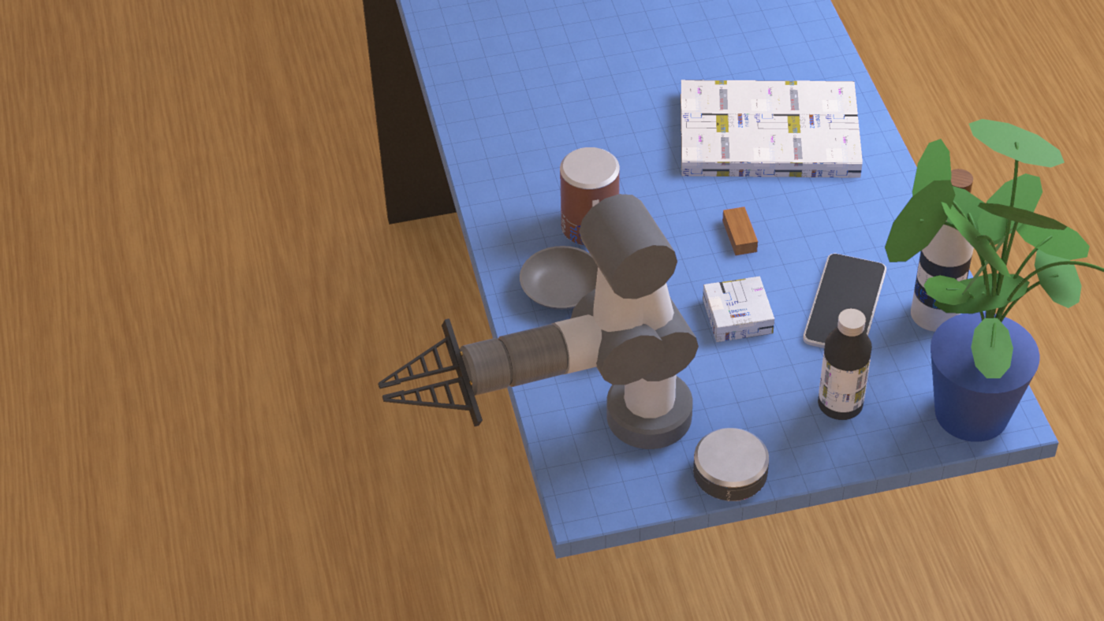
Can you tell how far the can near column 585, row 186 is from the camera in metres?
2.47m, roughly.

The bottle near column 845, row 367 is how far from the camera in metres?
About 2.28m from the camera.

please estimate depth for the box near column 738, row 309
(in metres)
Somewhere near 2.44m.

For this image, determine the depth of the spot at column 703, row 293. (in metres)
Looks like 2.48m.

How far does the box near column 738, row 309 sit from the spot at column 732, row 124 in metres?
I get 0.33m.

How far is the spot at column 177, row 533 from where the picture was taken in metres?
Approximately 3.34m.

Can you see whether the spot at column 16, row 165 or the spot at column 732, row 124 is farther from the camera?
The spot at column 16, row 165.

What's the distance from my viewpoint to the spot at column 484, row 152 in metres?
2.67m.

